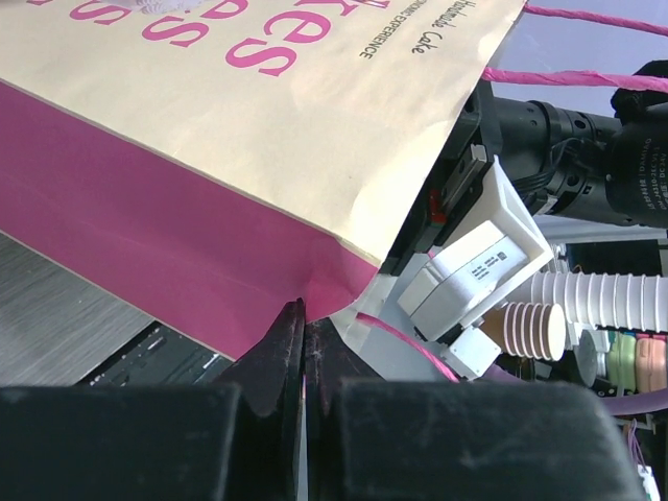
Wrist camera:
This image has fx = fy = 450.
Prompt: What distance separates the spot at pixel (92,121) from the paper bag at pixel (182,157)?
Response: About 3.0 cm

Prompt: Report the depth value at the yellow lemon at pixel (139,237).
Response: No yellow lemon visible

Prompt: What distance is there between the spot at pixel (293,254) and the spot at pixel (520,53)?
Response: About 74.6 cm

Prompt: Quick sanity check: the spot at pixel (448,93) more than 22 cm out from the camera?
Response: No

